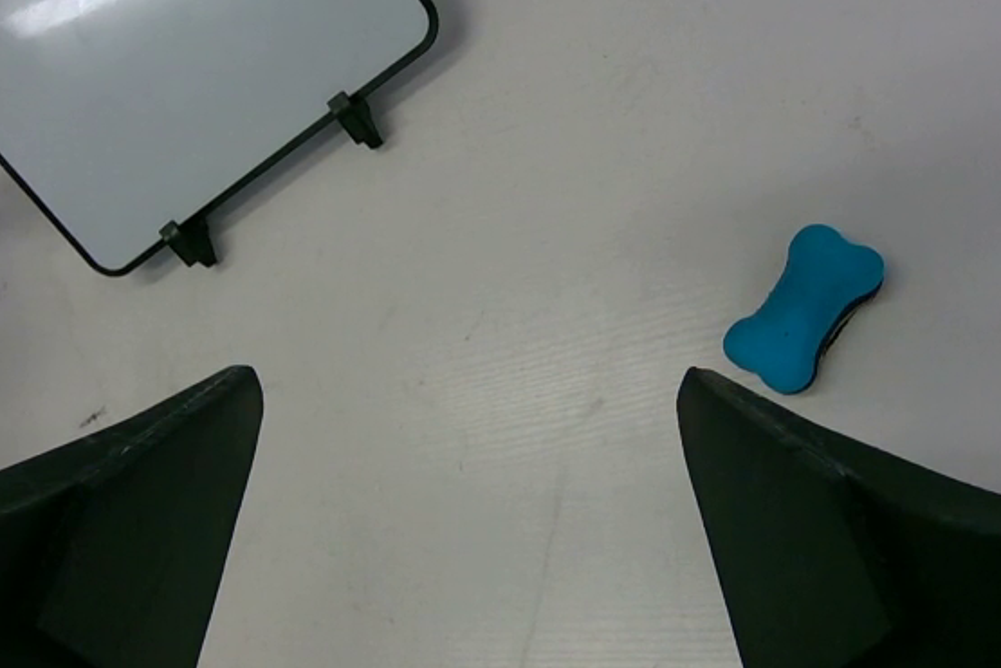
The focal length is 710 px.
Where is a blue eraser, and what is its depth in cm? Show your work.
Position in the image: (803, 309)
Endpoints: (758, 376), (851, 242)
Size in pixels = sqrt((851 - 758)**2 + (376 - 242)**2) = 163 px
Real size ~ 6.7 cm
Distance from the camera = focal length * real size / size in pixels = 710 * 6.7 / 163 = 29.2 cm
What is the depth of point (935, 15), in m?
0.32
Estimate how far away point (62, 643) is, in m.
0.08
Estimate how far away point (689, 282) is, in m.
0.34
